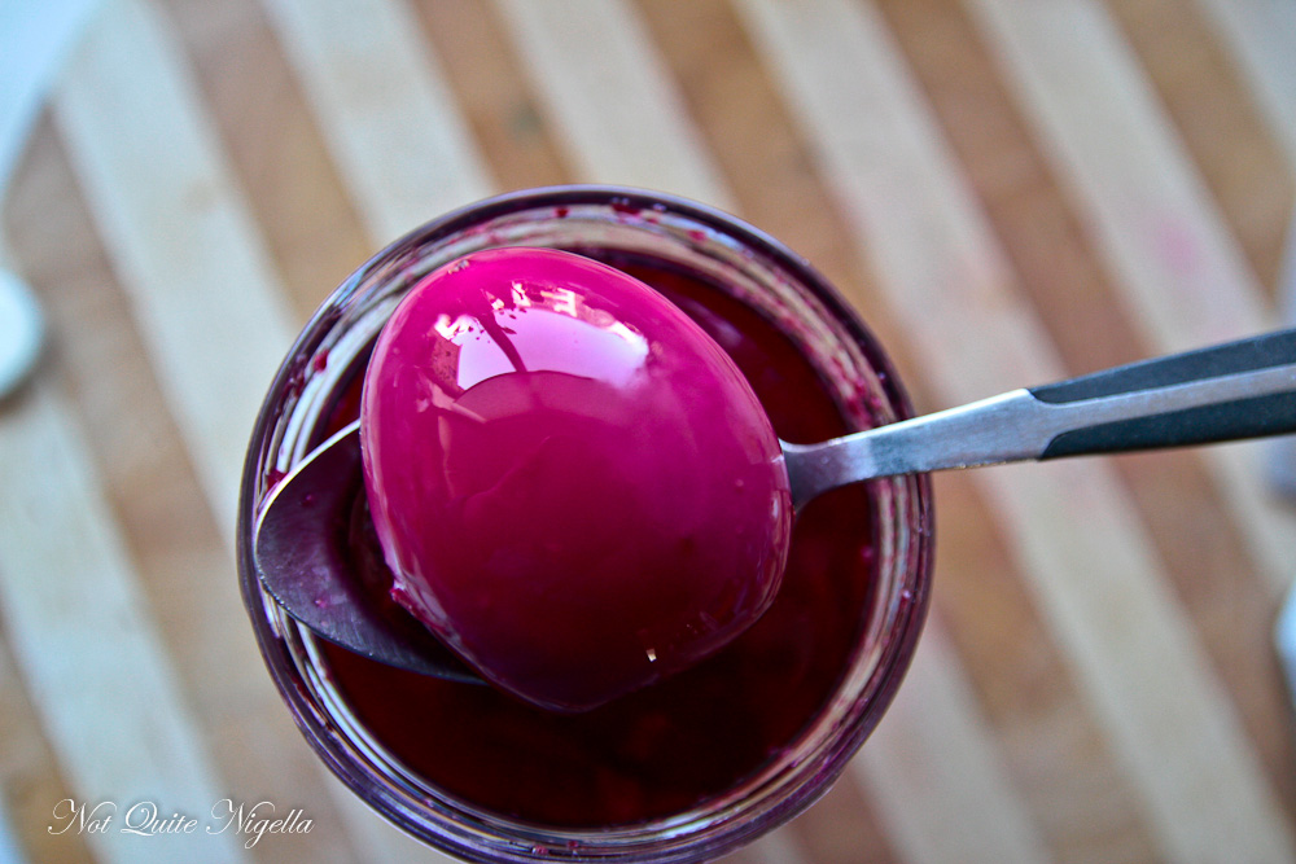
The pink pickled egg measures 0.045m across.
